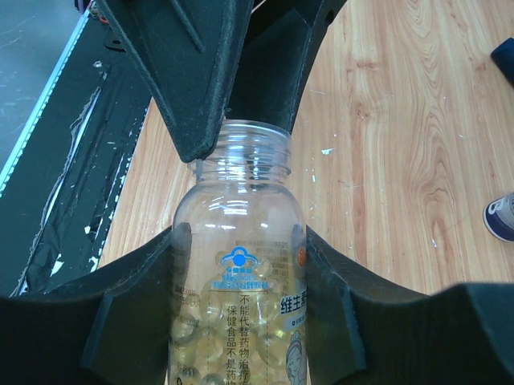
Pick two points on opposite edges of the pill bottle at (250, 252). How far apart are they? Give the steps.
Real size ≈ 4.2 cm
Opposite edges: (181, 252), (305, 252)
Apparent size = 305 - 181 = 124 px
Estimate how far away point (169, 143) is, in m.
0.367
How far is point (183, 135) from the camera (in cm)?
10.4
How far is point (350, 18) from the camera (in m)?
0.489
